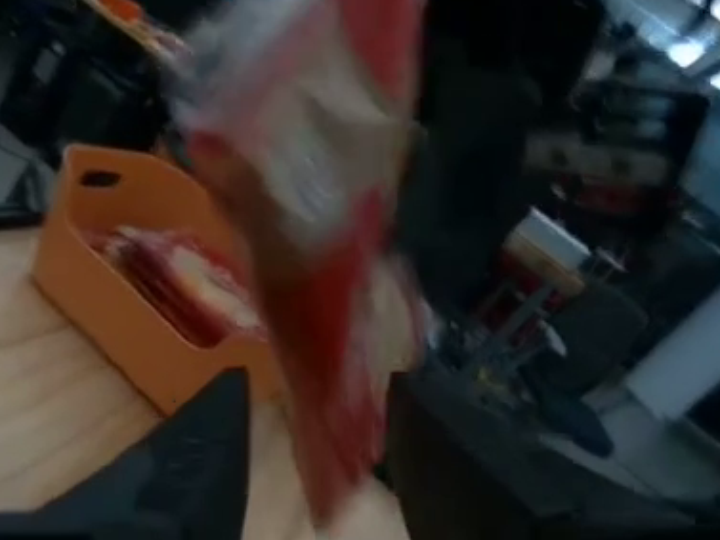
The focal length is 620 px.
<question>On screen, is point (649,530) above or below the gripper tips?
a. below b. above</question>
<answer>a</answer>
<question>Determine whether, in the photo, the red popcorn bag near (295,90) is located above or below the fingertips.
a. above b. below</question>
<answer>a</answer>
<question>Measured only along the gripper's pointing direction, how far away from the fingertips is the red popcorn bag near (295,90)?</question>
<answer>1.1cm</answer>
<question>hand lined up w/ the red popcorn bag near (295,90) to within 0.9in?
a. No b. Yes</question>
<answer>a</answer>
